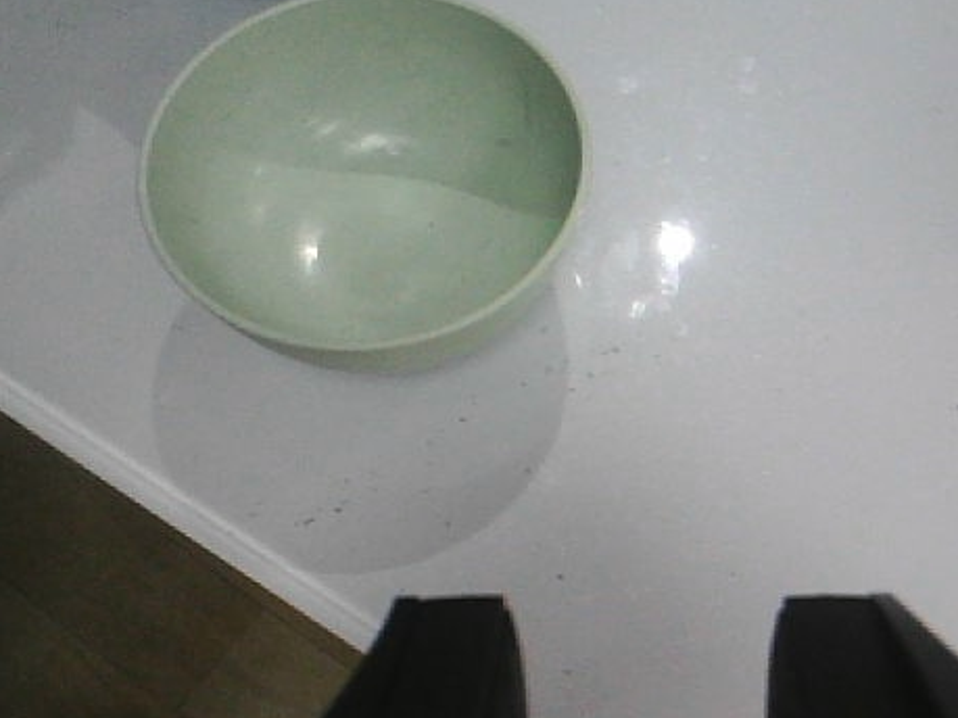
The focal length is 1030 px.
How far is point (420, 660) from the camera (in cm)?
10.1
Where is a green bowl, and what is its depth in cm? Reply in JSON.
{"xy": [362, 161], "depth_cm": 36.4}
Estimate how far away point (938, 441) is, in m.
0.34
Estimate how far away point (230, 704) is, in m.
1.01
